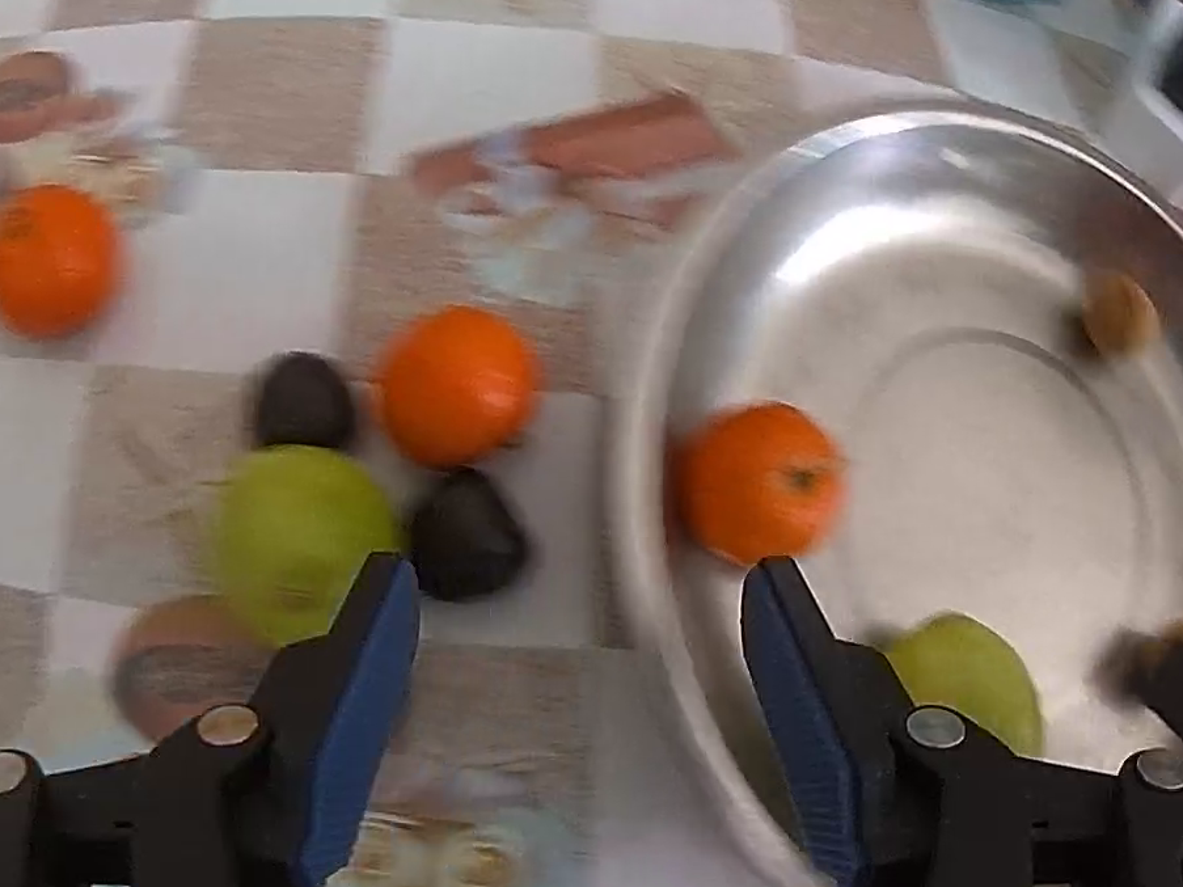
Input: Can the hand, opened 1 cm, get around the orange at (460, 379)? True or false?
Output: False.
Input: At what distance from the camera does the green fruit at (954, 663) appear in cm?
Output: 15.4
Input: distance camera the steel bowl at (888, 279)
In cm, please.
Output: 21.9
